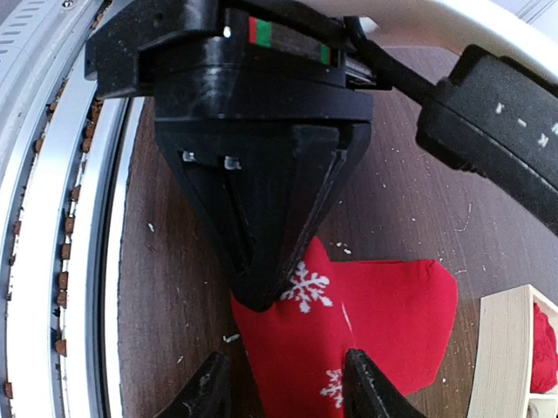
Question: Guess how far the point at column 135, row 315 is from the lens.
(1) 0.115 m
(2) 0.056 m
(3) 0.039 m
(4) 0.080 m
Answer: 1

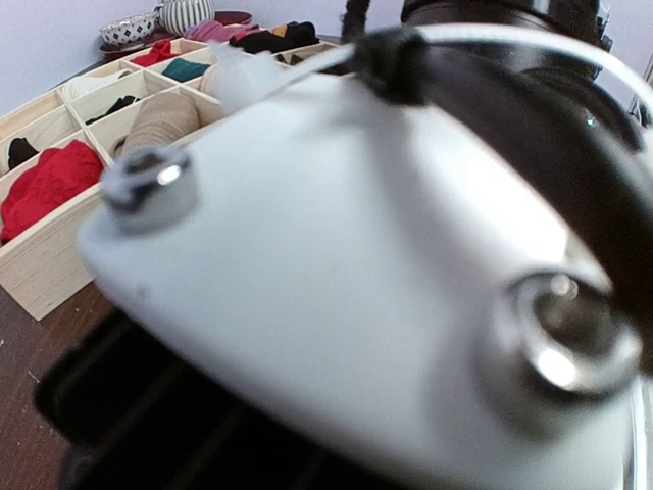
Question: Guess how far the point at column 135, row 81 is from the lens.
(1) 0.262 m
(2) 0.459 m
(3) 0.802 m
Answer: 1

